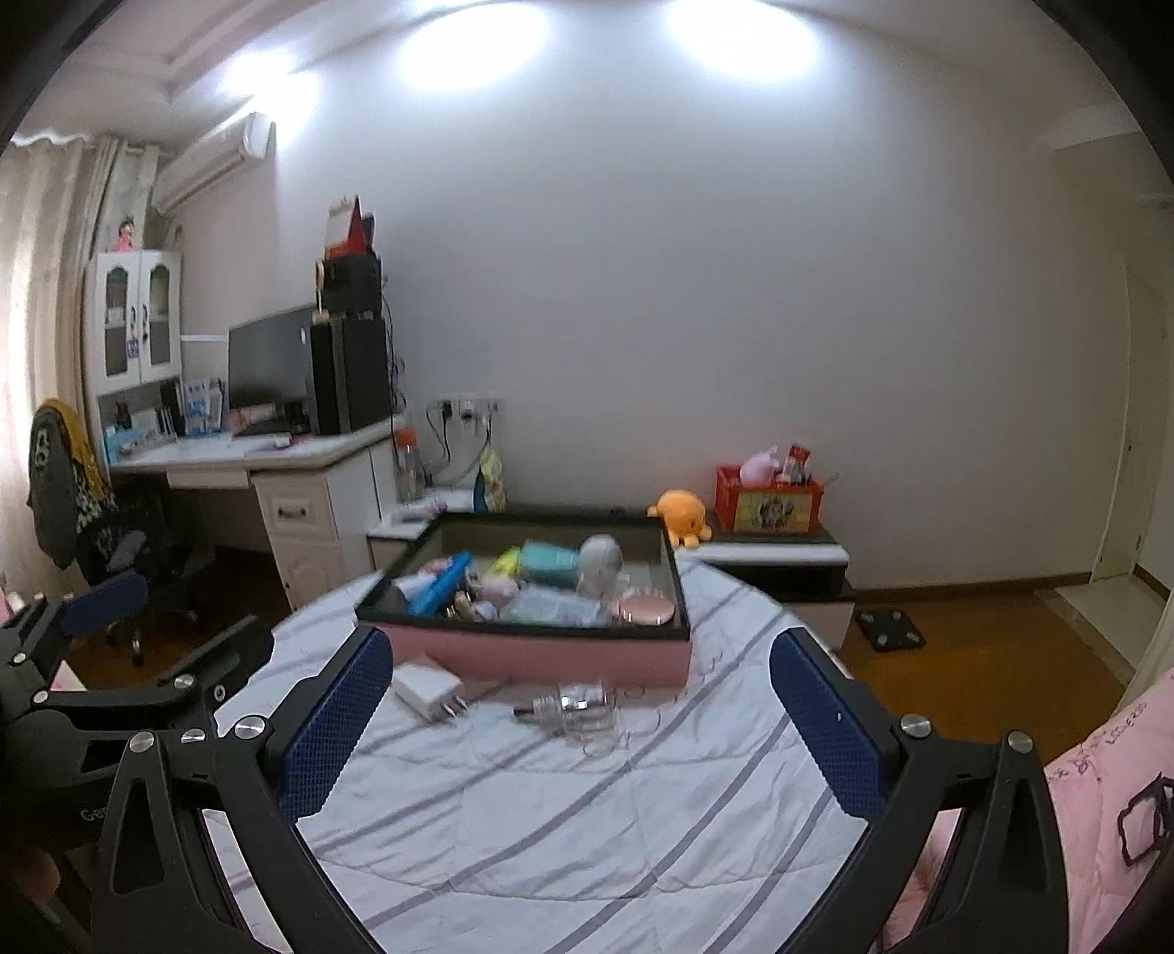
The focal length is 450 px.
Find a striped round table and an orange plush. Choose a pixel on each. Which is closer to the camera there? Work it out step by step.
Striped round table: at (558, 830), depth ≈ 21.5 cm
Orange plush: at (679, 514), depth ≈ 125.5 cm
Comparison: 21.5 < 125.5
Answer: striped round table
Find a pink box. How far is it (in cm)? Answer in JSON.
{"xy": [529, 654], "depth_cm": 33.8}
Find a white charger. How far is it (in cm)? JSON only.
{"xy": [430, 690], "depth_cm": 30.6}
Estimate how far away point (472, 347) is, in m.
1.448
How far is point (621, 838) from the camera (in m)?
0.209
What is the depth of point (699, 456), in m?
1.489
